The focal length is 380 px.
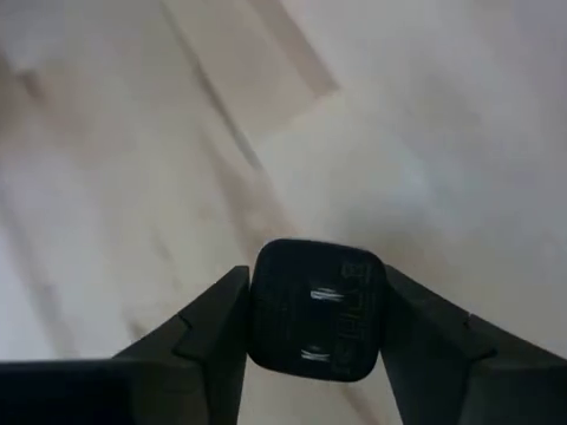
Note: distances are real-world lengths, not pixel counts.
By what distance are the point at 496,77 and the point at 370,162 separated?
0.055 metres

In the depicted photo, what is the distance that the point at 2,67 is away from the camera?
0.210 metres

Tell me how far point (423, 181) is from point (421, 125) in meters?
0.022

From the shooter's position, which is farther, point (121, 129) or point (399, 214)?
point (121, 129)

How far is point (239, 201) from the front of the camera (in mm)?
164

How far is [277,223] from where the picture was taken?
0.159m

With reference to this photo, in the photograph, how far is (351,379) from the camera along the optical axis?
0.297 ft

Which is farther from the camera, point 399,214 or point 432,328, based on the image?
point 399,214

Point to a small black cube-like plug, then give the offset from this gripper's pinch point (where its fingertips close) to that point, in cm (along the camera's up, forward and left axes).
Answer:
(317, 309), offset (-0.4, -1.6, 0.0)

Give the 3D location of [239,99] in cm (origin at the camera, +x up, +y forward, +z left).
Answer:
(5.0, 17.0, 2.0)

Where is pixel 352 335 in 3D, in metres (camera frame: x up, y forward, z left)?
(-0.030, 0.091, -0.017)

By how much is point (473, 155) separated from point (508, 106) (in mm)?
21

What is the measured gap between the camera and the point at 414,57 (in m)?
0.151

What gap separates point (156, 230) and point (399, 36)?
0.133 metres

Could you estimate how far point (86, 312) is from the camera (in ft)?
0.588

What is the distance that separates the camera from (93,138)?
0.619ft

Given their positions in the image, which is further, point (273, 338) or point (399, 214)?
point (399, 214)

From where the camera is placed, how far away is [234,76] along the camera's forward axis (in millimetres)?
171
